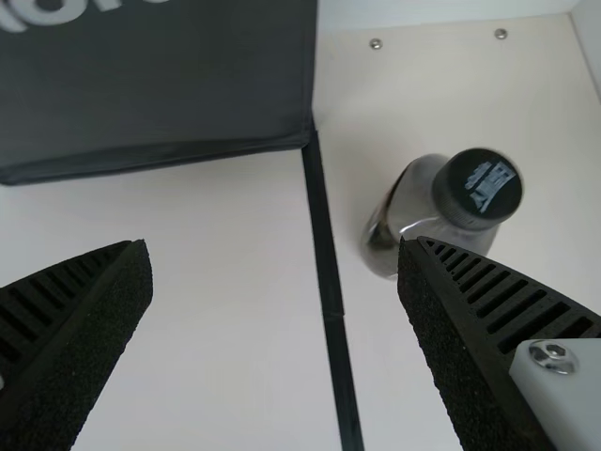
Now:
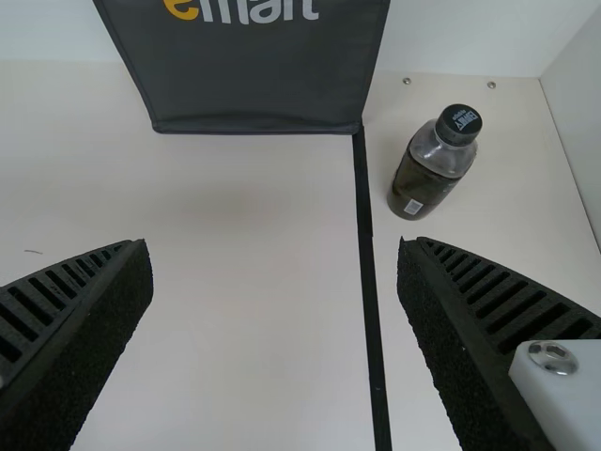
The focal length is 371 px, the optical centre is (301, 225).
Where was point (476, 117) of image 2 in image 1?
[510, 176]
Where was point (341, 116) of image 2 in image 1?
[281, 127]
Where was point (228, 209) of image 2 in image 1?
hidden
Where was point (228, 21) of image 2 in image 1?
out of view
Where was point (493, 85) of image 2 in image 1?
[503, 33]
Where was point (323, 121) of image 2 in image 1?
[253, 137]
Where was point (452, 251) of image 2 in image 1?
on the gripper
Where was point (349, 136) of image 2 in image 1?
[297, 150]
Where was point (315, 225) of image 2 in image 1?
[258, 307]
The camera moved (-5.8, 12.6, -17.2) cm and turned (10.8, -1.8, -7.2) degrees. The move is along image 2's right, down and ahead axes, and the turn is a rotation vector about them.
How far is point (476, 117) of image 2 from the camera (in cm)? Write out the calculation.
Match in image 1: (510, 176)
Lens distortion: small
With the camera's turn undone = (510, 176) rotated by (-10.8, 1.8, 7.2) degrees = (526, 274)
Parallax in y = 274 - 117 = 157 px
Pixels from centre = 274 - 225 = 49 px
Depth = (focal length * move down - pixels from centre * move ahead) / parallax = (371 * 12.6 - 49 * (-17.2)) / 157 = (4674.6 - (-842.8)) / 157 = 5517.4 / 157 = 35.1 cm
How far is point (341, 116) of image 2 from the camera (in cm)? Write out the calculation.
Match in image 1: (281, 127)
Lens distortion: small
With the camera's turn undone = (281, 127) rotated by (-10.8, 1.8, 7.2) degrees = (301, 198)
Parallax in y = 198 - 116 = 82 px
Pixels from centre = 198 - 225 = -27 px
Depth = (focal length * move down - pixels from centre * move ahead) / parallax = (371 * 12.6 - (-27) * (-17.2)) / 82 = (4674.6 - 464.4) / 82 = 4210.2 / 82 = 51.3 cm
